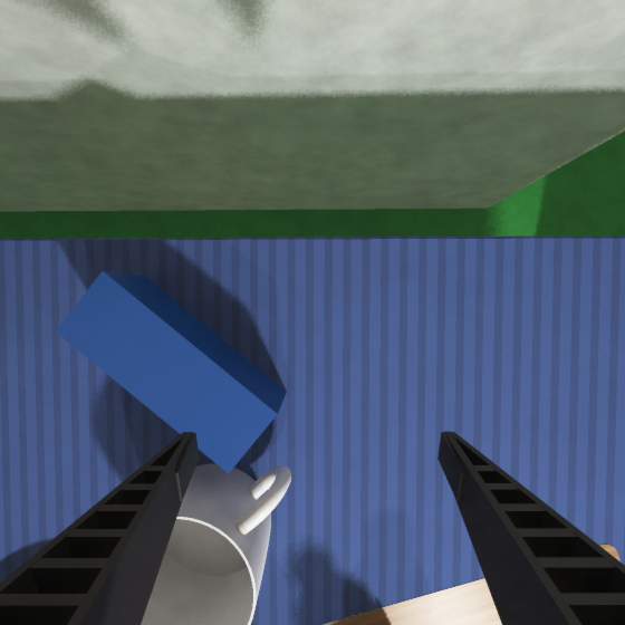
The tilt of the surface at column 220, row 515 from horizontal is 90°.
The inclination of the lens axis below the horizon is 87°.
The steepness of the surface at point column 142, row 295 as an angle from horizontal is 89°.
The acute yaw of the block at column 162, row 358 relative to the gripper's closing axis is 39°.
